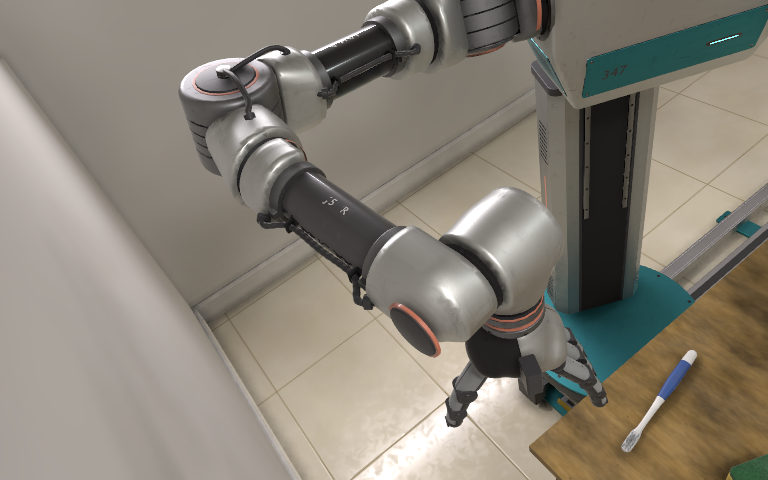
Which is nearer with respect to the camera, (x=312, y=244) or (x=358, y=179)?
(x=312, y=244)

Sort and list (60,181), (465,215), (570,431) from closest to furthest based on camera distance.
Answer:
1. (465,215)
2. (570,431)
3. (60,181)

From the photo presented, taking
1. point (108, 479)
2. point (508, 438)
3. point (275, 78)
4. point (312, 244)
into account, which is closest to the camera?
point (108, 479)

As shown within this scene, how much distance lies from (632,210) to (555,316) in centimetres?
88.8

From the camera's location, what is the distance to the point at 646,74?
854 mm

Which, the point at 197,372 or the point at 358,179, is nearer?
the point at 197,372

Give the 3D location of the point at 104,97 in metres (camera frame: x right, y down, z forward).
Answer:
(-0.755, -0.385, 1.585)

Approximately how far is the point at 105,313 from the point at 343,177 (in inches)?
62.47

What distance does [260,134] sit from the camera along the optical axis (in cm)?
53.4

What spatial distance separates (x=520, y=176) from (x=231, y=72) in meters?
1.880

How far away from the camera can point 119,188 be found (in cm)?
173.3

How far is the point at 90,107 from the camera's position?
62.10 inches

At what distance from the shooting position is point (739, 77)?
2435mm

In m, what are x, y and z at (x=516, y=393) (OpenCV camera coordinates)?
(0.381, 0.441, 1.686)

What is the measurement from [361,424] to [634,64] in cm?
127.2

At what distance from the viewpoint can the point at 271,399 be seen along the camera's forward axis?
1865mm

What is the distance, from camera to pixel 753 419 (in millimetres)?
766

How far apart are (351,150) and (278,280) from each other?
56.4 centimetres

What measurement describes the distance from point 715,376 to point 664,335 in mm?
88

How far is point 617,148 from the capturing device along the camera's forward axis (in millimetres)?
1179

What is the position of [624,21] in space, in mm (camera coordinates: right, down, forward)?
(318, -289, 776)

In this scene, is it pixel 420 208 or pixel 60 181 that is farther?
pixel 420 208

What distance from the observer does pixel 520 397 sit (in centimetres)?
167.4
